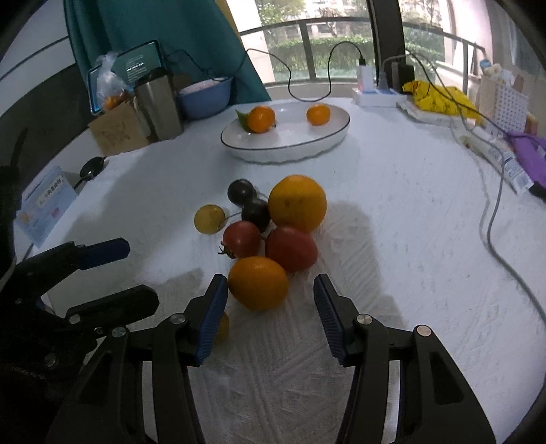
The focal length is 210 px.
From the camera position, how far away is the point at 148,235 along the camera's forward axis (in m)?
0.20

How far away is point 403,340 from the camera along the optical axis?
0.06 meters

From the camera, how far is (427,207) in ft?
0.48

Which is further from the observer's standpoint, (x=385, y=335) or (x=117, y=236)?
(x=117, y=236)

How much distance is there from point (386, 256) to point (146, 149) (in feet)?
1.64

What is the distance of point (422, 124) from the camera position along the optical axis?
9.94 inches

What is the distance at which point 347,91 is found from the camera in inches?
57.17

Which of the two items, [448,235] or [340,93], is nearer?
[448,235]

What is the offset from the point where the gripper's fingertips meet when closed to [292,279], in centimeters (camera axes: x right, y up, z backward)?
(1.4, -0.1, -0.8)

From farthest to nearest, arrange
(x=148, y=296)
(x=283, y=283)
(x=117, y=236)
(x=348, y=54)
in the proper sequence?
(x=348, y=54) → (x=117, y=236) → (x=283, y=283) → (x=148, y=296)

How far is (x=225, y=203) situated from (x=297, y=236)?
10.5 centimetres

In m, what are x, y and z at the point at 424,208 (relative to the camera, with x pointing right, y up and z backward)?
(0.135, 0.013, -0.148)

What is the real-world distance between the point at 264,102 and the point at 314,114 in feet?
0.79

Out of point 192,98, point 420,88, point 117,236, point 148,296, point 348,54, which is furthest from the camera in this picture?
point 348,54

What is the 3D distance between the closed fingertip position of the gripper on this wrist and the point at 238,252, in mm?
33

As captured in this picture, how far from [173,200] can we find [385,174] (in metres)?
0.24

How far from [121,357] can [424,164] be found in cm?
28.8

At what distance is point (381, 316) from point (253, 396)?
88mm

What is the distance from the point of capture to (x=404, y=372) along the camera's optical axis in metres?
0.05

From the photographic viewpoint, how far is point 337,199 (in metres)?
0.18

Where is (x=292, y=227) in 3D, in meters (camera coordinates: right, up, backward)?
(0.015, -0.003, -0.134)

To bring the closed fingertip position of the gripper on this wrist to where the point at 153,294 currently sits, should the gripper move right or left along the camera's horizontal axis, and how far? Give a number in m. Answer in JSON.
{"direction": "left", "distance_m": 0.062}

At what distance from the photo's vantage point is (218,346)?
0.373ft

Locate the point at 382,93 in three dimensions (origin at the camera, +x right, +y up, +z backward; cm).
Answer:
(22.4, 25.8, -31.4)

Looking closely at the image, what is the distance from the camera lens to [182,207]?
0.22 meters

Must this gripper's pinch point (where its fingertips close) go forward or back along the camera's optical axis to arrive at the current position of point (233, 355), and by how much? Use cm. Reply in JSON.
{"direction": "back", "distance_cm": 2.0}

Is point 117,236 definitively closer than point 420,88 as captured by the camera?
Yes
